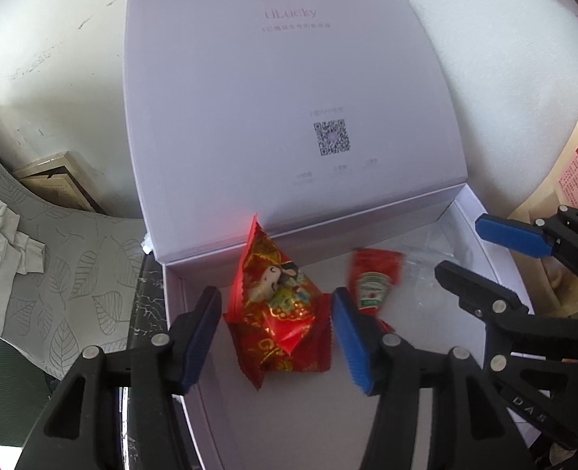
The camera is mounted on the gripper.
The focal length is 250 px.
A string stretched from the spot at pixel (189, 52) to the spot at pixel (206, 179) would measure 8.0 cm.
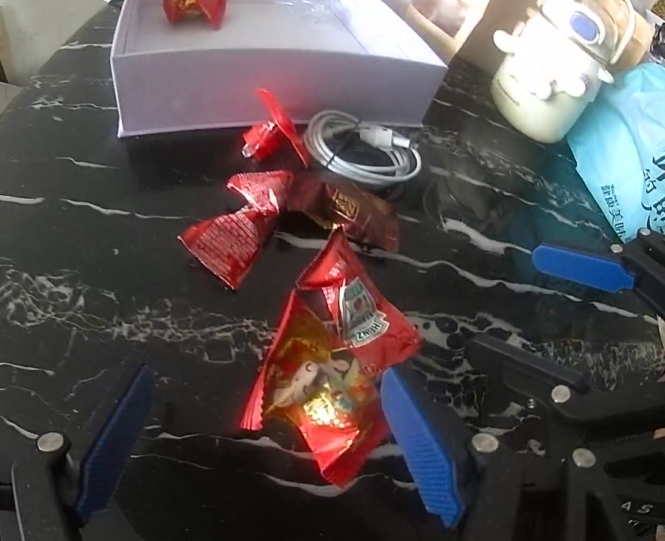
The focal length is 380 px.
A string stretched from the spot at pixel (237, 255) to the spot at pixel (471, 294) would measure 13.4 cm.
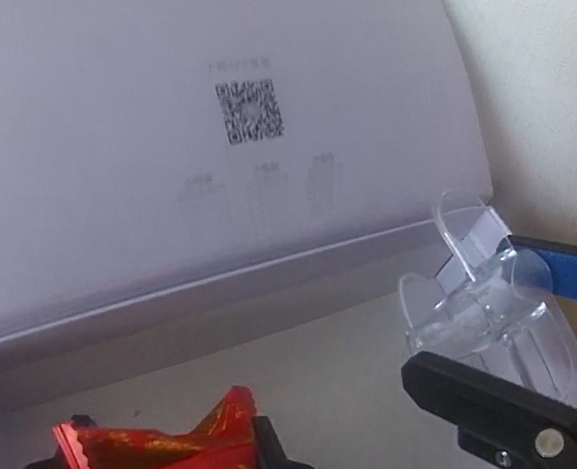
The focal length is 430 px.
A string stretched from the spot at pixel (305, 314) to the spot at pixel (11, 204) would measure 11.7 cm.
